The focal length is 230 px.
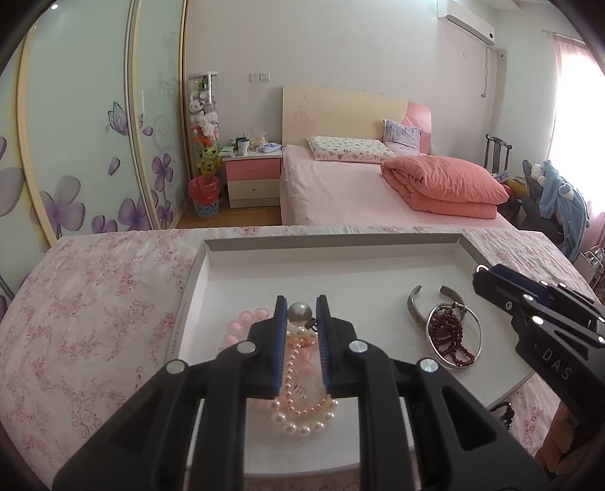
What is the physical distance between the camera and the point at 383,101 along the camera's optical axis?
1.731 m

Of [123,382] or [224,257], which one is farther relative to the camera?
[224,257]

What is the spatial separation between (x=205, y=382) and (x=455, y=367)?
0.190 meters

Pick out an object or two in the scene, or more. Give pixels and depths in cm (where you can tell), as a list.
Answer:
- grey pearl bead [300,312]: 11.9 cm
- bangle [453,336]
- white tray [340,261]: 25.2 cm
- pink bed [378,181]: 134.4 cm
- silver cuff [418,314]: 18.7 cm

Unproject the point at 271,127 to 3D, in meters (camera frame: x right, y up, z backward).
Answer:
(-0.265, 1.048, -1.851)

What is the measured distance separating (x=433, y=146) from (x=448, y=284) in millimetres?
2405

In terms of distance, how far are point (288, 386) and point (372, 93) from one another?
2244 millimetres

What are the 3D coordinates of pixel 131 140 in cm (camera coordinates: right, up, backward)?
(-97.0, 60.6, -95.4)

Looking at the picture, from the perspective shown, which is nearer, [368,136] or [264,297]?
[264,297]

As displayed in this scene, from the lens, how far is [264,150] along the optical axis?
171.6 centimetres

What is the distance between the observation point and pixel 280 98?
1706 millimetres

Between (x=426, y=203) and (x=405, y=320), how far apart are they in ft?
3.406

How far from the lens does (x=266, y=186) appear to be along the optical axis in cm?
180.9

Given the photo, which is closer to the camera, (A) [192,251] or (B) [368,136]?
(A) [192,251]

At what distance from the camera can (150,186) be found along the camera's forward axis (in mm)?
1231

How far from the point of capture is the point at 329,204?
1.062 meters

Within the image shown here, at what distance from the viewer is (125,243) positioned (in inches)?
10.63

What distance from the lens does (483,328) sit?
6.93 inches
